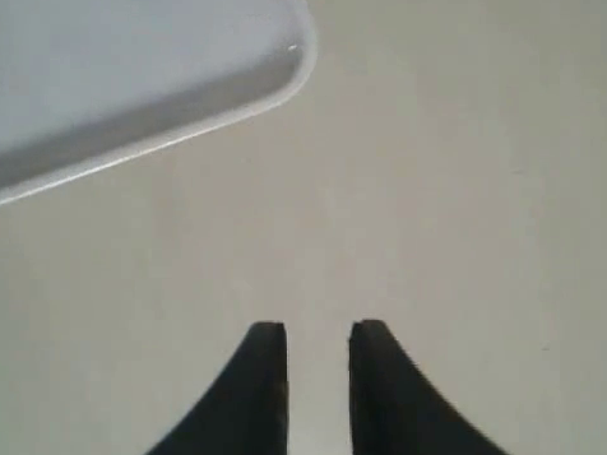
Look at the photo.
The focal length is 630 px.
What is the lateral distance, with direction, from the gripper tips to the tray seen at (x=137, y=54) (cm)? 7.5 left
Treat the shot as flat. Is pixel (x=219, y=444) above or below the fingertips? below
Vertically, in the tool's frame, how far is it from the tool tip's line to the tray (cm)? 3.5 up
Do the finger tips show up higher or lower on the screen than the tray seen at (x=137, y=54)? lower
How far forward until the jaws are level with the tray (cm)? 17.5
